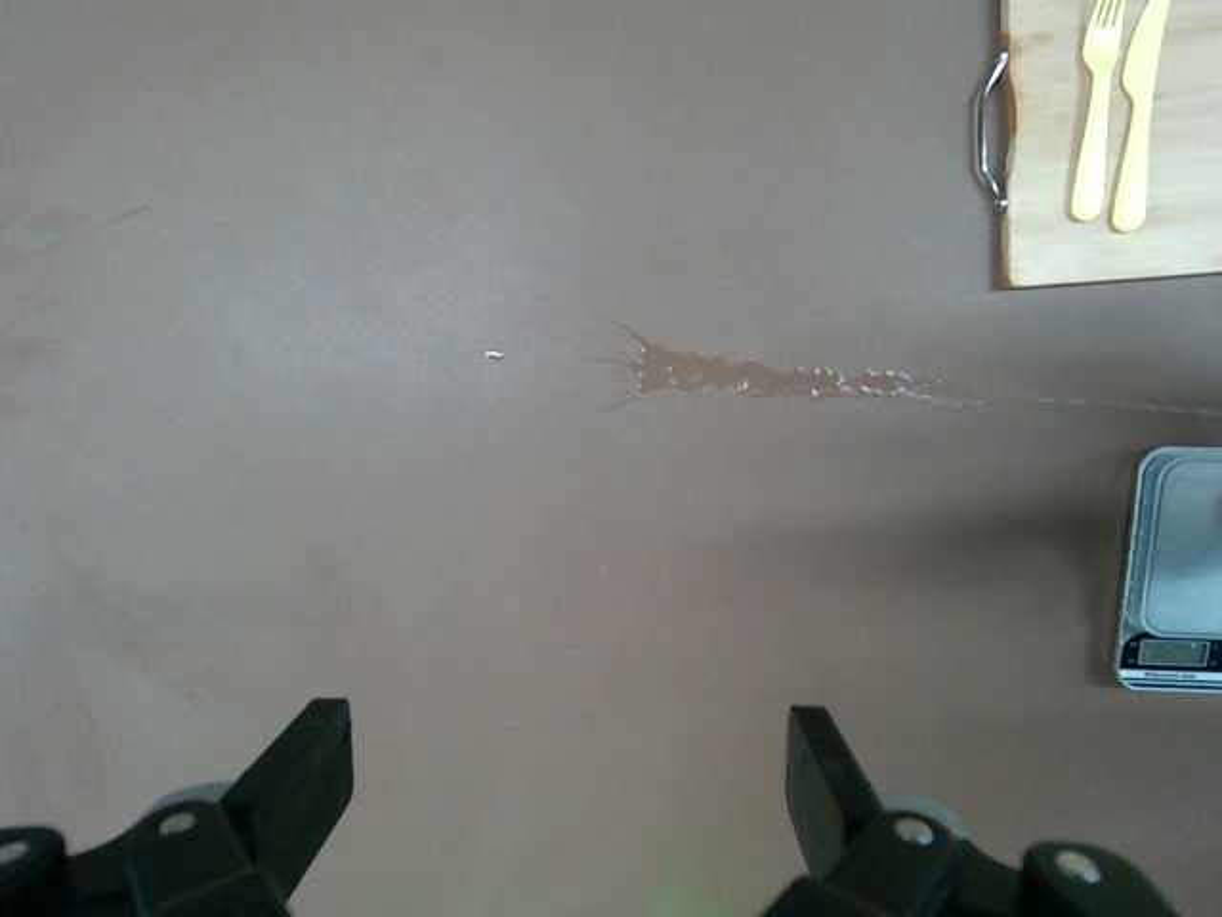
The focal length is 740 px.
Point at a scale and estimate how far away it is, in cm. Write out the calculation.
Pixel: (1169, 644)
Opposite edges: (1168, 447), (1168, 690)
Size in pixels = 690 − 447 = 243 px
True size ≈ 20.4 cm
Depth = focal length × true size ÷ size in pixels = 740 × 20.4 ÷ 243 = 62.1 cm
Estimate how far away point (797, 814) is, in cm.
14.8
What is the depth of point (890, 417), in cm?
60.4
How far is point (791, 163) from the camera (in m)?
0.579
